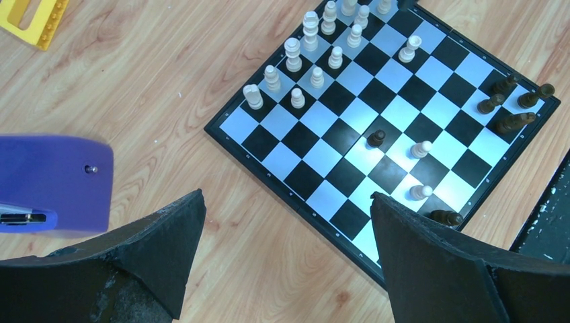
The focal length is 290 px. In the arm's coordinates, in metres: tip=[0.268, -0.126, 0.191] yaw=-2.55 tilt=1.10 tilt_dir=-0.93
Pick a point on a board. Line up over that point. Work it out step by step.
Board: at (289, 162)
Going straight down, the gripper lands at: (303, 212)
Offset right in the image: about -0.014 m
Offset up in the image: about 0.054 m
Image right, in the arm's axes = (cos(yaw), sin(yaw)) = (cos(-2.55), sin(-2.55)) = (-0.830, -0.558)
Image up, in the arm's axes = (-sin(yaw), cos(yaw)) = (0.558, -0.830)
Move = offset right * image right + offset up * image up = -0.014 * (-0.830, -0.558) + 0.054 * (0.558, -0.830) = (0.042, -0.037) m
Target = tip + move = (0.268, -0.126) + (0.042, -0.037) = (0.310, -0.163) m
Length of the move = sqrt(0.042^2 + (-0.037)^2) = 0.056 m
Lined up already (within 0.02 m)? 0.056 >= 0.02, so no
